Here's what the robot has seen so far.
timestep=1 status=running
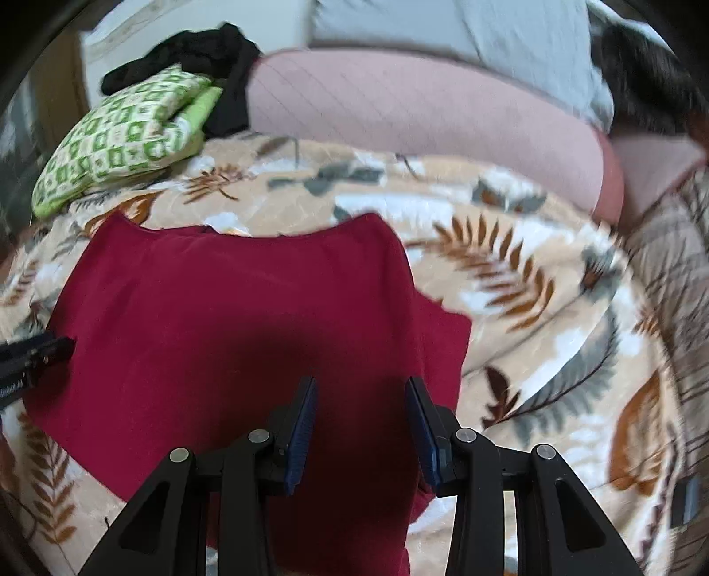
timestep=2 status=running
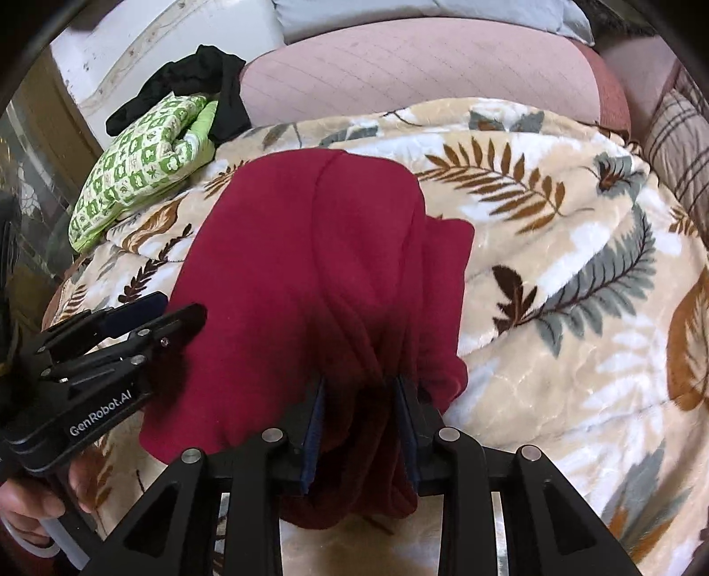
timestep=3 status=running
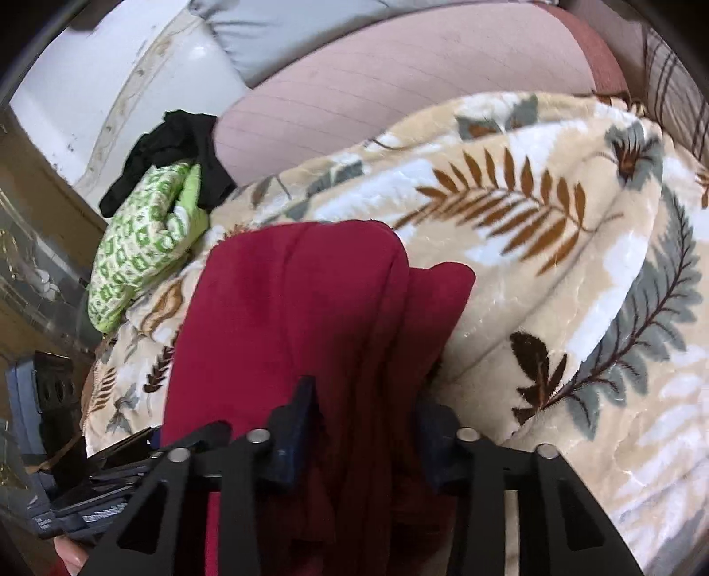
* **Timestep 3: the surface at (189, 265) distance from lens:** 18 in
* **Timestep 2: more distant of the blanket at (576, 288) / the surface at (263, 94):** the surface at (263, 94)
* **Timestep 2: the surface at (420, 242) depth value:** 6 in
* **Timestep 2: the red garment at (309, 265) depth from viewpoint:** 6 in
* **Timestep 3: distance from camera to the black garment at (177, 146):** 16 in
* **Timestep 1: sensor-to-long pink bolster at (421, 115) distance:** 12 in
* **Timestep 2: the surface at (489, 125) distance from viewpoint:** 11 in
